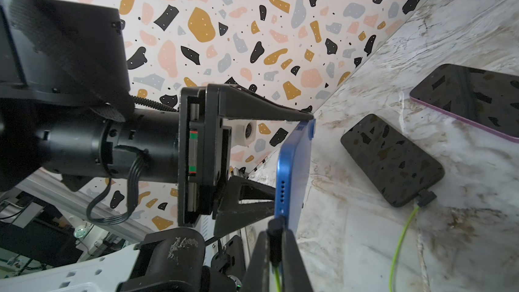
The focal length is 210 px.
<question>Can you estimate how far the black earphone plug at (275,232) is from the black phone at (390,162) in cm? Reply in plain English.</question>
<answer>roughly 24.0 cm</answer>
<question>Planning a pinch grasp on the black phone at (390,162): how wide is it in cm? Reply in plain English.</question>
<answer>Just about 7.2 cm.</answer>
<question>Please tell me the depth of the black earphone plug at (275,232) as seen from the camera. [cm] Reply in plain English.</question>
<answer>Roughly 8.8 cm from the viewpoint.</answer>
